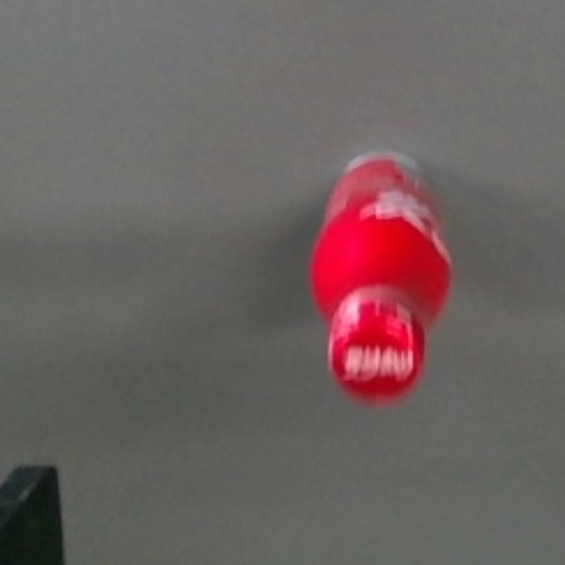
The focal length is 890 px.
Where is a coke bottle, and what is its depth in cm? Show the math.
Position in the image: (381, 257)
Endpoints: (312, 277), (448, 277)
Apparent span = 448 − 312 = 136 px
Physical span ≈ 4.6 cm
Distance = focal length × physical span ÷ apparent span = 890 × 4.6 ÷ 136 = 30.1 cm
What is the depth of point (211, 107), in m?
0.408
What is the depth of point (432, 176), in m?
0.412
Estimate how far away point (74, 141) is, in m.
0.412
